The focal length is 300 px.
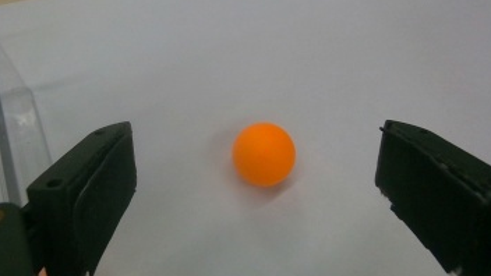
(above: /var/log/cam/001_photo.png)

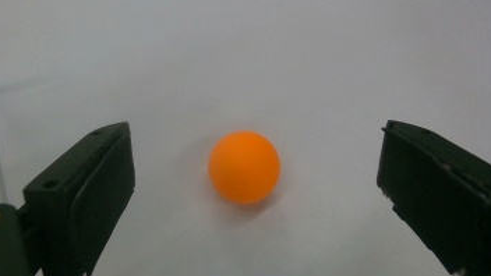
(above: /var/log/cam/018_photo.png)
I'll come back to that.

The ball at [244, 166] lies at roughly 16 cm from the camera.
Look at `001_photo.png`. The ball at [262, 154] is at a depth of 18 cm.
